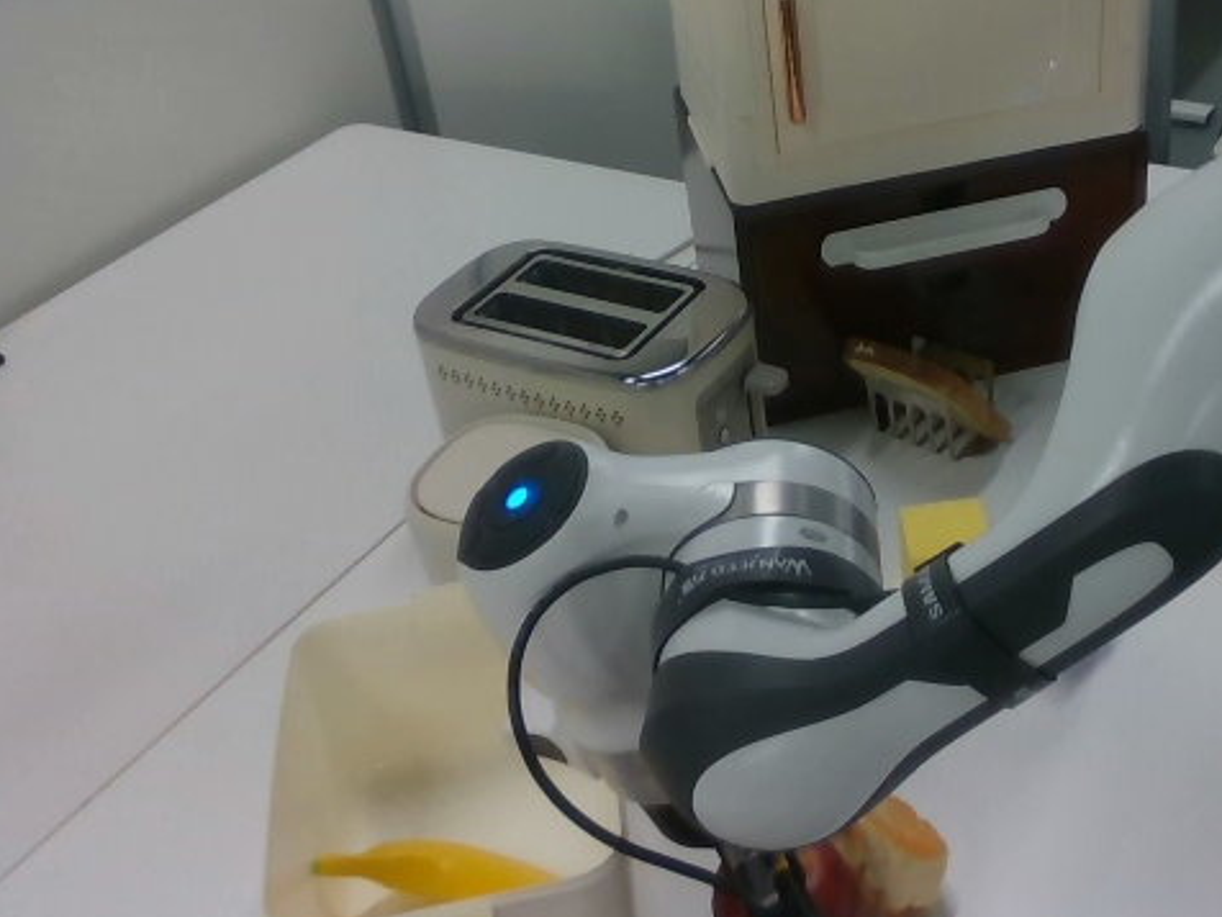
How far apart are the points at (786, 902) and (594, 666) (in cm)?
18.6
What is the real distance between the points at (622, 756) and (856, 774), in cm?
16.3
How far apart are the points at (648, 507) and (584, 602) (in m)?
0.048
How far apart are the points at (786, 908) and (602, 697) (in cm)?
16.8
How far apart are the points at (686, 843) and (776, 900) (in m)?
0.052
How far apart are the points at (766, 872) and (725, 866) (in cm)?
3.5
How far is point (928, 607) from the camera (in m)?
0.565
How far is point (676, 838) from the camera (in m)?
0.777
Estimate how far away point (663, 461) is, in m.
0.674
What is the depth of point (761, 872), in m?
0.780
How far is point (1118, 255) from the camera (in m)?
0.583
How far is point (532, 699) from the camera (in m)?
0.777
